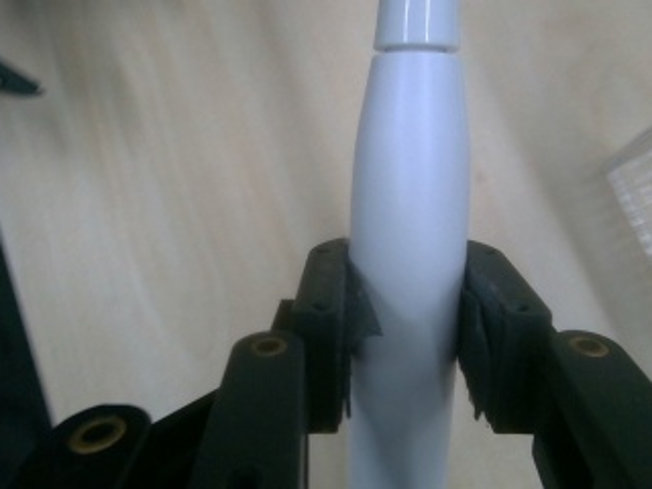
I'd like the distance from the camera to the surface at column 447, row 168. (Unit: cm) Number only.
8
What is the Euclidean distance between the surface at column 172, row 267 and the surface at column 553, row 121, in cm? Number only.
17
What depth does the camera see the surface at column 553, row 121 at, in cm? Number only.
18
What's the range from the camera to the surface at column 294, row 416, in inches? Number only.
2
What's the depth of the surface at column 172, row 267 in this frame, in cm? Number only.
19
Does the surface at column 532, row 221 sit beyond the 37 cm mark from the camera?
no
